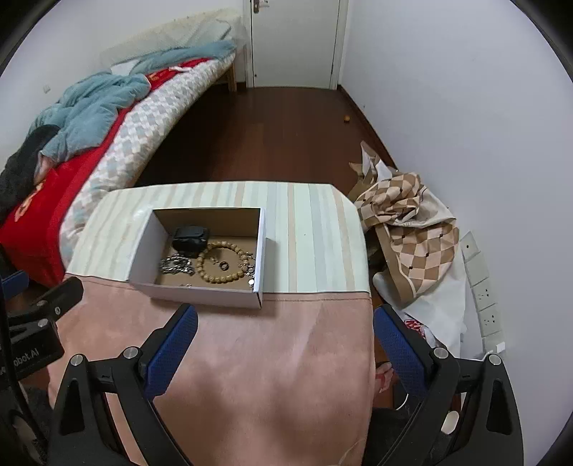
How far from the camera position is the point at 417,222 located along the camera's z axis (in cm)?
62.0

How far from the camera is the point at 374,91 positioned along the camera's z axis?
1.129 metres

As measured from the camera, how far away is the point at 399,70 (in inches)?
30.08

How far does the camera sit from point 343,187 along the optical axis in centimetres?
104.1

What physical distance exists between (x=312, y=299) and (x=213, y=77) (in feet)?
4.586

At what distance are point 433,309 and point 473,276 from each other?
195mm

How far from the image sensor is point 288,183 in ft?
1.343

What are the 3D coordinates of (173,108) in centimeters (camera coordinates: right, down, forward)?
(-43.4, -52.7, 66.3)

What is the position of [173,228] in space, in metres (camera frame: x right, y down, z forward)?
(-0.179, -0.025, 0.322)

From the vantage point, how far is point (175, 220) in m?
0.308

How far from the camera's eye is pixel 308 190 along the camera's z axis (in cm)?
39.5

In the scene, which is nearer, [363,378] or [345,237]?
[363,378]

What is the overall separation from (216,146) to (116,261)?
1079 millimetres

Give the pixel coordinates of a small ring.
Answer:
(223, 265)

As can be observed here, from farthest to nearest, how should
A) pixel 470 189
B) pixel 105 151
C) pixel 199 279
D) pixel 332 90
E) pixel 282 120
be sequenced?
pixel 332 90 > pixel 282 120 > pixel 470 189 > pixel 105 151 > pixel 199 279

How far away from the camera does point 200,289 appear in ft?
0.738

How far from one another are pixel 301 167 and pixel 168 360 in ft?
3.706

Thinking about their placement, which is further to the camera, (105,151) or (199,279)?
(105,151)
